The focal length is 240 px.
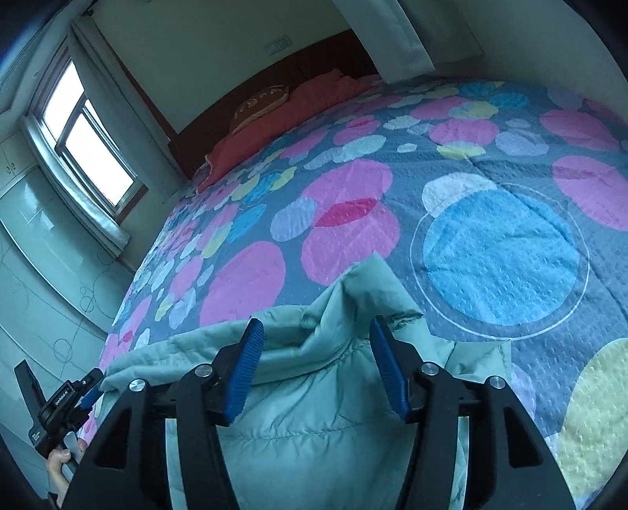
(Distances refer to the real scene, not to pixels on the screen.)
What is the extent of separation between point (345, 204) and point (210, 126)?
56.84 inches

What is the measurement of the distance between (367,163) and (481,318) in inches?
11.50

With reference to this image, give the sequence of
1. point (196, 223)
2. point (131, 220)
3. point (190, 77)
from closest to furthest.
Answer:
point (196, 223), point (190, 77), point (131, 220)

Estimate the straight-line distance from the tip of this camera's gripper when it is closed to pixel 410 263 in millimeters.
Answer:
111

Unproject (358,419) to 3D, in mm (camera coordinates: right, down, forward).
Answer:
(20, 79, 103)

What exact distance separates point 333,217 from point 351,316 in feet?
0.59

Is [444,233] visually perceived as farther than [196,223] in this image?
No

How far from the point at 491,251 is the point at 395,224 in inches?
4.07

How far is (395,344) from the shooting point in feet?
0.29

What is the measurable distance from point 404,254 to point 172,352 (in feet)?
0.71

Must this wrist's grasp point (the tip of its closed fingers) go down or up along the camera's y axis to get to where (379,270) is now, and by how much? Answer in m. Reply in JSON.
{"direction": "up", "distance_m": 0.033}

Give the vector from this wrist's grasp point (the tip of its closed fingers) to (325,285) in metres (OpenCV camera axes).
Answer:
(0.007, -0.016, 0.106)

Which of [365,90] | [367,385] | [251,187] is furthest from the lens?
[365,90]

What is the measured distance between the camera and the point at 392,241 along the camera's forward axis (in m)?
0.22

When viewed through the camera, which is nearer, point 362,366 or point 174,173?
point 362,366

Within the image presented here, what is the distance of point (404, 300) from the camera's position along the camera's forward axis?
128 millimetres

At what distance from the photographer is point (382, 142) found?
376mm

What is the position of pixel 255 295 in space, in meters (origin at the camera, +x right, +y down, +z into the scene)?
(-0.075, 0.038, 0.281)

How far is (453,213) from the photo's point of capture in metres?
0.20

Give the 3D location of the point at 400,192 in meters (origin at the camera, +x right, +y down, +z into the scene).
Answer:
(0.097, -0.084, 0.263)

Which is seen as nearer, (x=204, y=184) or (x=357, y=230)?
(x=357, y=230)

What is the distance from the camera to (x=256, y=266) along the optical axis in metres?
0.32

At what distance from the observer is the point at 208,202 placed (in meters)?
0.81

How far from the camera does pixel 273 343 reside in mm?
151

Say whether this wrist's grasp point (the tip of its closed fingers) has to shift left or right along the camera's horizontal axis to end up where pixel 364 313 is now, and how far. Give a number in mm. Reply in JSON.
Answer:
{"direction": "right", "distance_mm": 26}

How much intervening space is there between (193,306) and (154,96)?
5.655 feet

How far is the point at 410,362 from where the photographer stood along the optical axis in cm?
7.8
